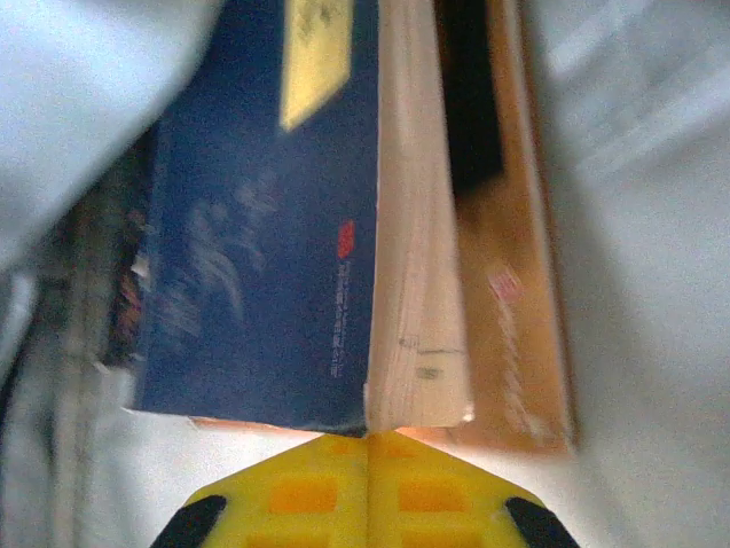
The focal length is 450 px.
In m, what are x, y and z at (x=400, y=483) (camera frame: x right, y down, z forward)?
(0.006, 0.033, 0.070)

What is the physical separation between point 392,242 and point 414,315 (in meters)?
0.016

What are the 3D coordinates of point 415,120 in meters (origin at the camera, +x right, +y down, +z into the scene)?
(0.011, -0.032, 0.096)

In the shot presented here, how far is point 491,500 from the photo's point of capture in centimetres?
6.4

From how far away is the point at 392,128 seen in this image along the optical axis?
9.5 centimetres

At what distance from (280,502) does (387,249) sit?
5.0 centimetres

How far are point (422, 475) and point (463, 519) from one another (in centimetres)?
1.3

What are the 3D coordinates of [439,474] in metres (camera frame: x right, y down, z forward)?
(0.012, 0.032, 0.071)

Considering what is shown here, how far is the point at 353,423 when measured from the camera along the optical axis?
8.9cm

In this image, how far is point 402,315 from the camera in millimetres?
91

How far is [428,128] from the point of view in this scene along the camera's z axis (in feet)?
0.317

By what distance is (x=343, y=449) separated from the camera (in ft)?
0.261

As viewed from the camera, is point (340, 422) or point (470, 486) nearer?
point (470, 486)

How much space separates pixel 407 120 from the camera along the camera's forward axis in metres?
0.095

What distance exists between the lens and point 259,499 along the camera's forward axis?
65mm

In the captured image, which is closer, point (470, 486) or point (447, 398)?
point (470, 486)

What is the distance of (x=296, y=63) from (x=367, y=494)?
0.101 m

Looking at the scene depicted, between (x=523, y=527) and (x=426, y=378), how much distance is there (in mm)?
39

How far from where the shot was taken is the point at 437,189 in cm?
9.6
